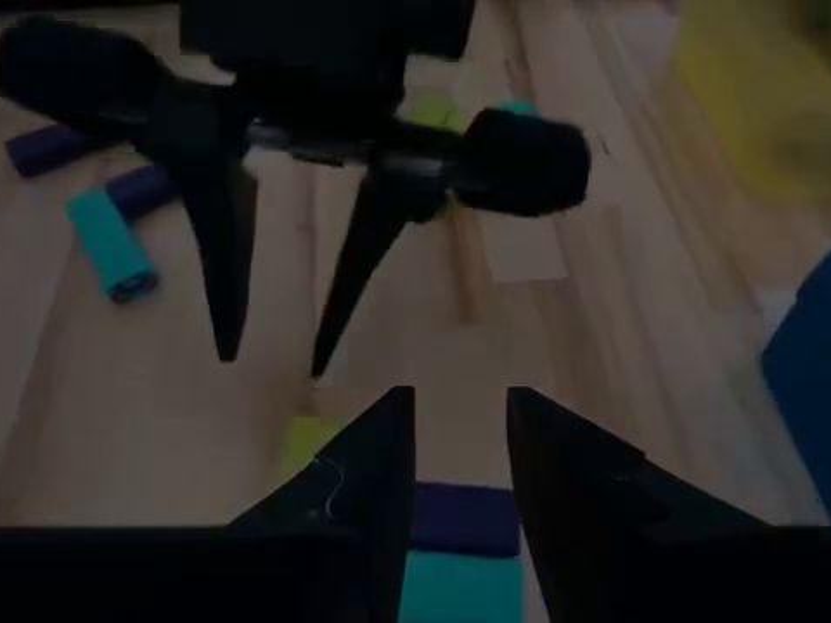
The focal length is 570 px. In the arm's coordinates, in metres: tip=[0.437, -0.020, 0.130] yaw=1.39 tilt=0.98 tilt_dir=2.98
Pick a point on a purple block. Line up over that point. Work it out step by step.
Purple block: at (466, 516)
Where the gripper would land: (444, 558)
Offset right in the image ≈ 0.008 m
Offset up in the image ≈ 0.015 m
Image right, in the arm's axes = (cos(yaw), sin(yaw)) = (cos(1.39), sin(1.39)) = (0.180, 0.984)
Image up, in the arm's axes = (-sin(yaw), cos(yaw)) = (-0.984, 0.180)
Move = offset right × image right + offset up × image up = 0.008 × (0.180, 0.984) + 0.015 × (-0.984, 0.180) = (-0.013, 0.011) m
New position = tip + move = (0.437, -0.020) + (-0.013, 0.011) = (0.424, -0.009) m
Length of the move = √((-0.013)² + 0.011²) = 0.017 m
Lined up to begin with (within 0.02 m)? 0.017 < 0.02, so yes
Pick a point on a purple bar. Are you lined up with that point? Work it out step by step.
Purple bar: at (47, 147)
Where the gripper would land: (444, 558)
Offset right in the image ≈ -0.235 m
Offset up in the image ≈ 0.234 m
Image right, in the arm's axes = (cos(yaw), sin(yaw)) = (cos(1.39), sin(1.39)) = (0.180, 0.984)
Image up, in the arm's axes = (-sin(yaw), cos(yaw)) = (-0.984, 0.180)
Move = offset right × image right + offset up × image up = -0.235 × (0.180, 0.984) + 0.234 × (-0.984, 0.180) = (-0.273, -0.189) m
New position = tip + move = (0.437, -0.020) + (-0.273, -0.189) = (0.164, -0.209) m
Length of the move = √((-0.273)² + (-0.189)²) = 0.332 m
Lined up (within 0.02 m)? 0.332 ≥ 0.02, so no
